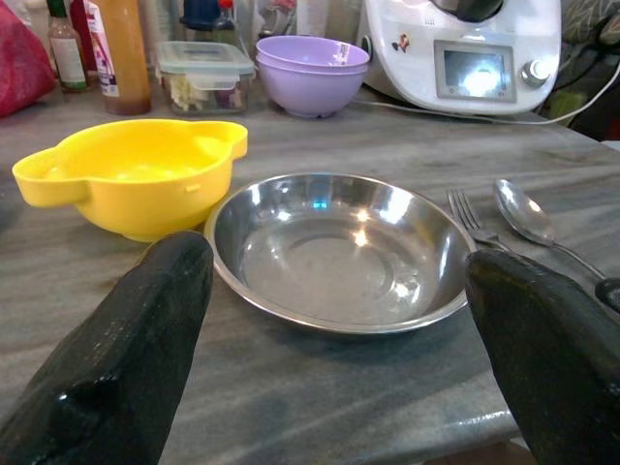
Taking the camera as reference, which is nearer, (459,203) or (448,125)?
(459,203)

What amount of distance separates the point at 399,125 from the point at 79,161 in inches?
15.18

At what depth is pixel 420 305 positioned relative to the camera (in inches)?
8.94

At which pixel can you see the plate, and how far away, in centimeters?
[340, 249], 26.7 centimeters

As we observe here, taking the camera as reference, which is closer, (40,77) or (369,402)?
(369,402)

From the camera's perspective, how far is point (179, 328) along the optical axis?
0.077m

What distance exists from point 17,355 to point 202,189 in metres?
0.121

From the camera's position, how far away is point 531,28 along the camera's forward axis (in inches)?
22.15

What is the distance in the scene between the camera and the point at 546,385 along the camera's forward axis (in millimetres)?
69

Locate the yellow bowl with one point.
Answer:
[132,185]

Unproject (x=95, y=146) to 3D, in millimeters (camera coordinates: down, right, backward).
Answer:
(-58, -147, -263)

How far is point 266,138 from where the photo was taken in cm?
43.6

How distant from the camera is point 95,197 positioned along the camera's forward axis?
0.215 metres

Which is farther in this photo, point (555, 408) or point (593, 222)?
point (593, 222)

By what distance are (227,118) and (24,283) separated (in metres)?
0.312

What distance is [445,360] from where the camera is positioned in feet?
0.662

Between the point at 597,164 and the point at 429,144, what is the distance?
0.212 metres

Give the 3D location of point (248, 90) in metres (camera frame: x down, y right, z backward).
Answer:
(-0.177, -0.079, -0.483)

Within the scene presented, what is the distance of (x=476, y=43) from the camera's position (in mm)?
544
